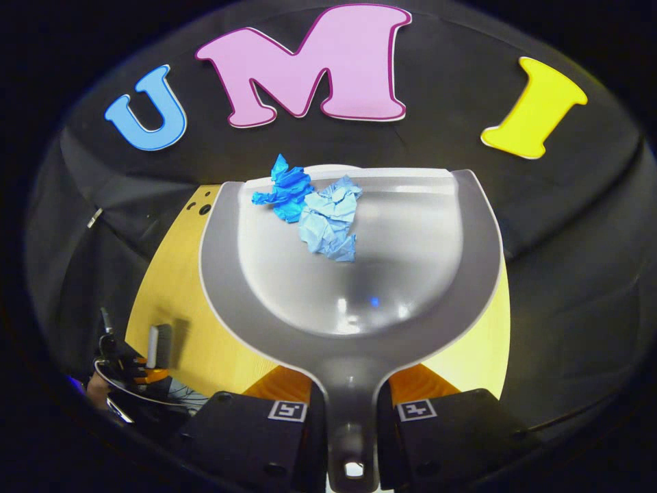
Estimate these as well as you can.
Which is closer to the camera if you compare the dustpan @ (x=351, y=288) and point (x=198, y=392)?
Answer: The dustpan @ (x=351, y=288) is closer.
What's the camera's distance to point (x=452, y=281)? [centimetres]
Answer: It's roughly 12.9 centimetres from the lens.
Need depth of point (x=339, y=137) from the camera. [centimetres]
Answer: It's roughly 37.4 centimetres from the lens.
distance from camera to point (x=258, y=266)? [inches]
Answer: 6.4 inches.
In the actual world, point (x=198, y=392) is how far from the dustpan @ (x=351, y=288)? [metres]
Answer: I get 0.454 metres.
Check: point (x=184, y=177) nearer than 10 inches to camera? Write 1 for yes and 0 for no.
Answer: 0
